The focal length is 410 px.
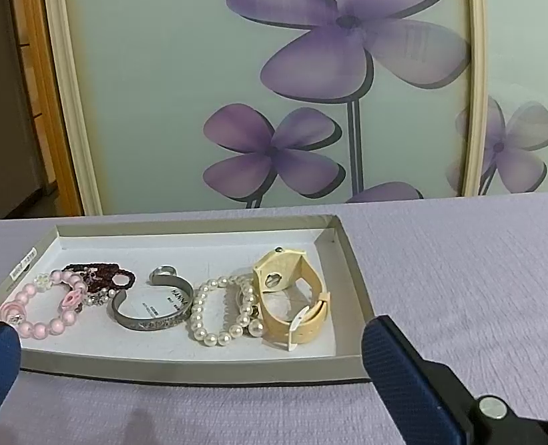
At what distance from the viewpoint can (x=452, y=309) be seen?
306mm

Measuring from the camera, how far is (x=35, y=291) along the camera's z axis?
0.323m

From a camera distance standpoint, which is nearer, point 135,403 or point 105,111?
point 135,403

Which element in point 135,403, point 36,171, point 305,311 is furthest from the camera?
point 36,171

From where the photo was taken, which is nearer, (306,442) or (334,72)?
(306,442)

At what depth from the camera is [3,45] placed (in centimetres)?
187.9

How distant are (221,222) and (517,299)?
0.949 feet

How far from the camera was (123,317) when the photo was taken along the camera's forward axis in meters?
0.290

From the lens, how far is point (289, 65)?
716 millimetres

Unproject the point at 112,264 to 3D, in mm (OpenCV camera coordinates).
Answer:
(-150, 41, 363)

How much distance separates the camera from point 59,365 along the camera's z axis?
9.30 inches

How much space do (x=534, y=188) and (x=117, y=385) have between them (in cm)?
103.2

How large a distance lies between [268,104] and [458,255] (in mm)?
488

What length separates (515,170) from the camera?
0.871 m

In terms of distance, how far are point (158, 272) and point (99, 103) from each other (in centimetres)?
51.2

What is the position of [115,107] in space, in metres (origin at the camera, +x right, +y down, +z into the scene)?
(-0.301, -0.223, 0.729)

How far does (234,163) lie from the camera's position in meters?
0.797

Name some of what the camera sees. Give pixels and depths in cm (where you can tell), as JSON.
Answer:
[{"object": "cream watch", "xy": [294, 302]}, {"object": "silver cuff", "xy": [153, 309], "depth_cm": 31.5}, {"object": "pearl bracelet", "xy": [220, 315]}, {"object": "purple-clothed table", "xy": [527, 279], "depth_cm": 33.0}, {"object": "dark red bead bracelet", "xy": [100, 273]}, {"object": "pink bead bracelet", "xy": [43, 309]}]
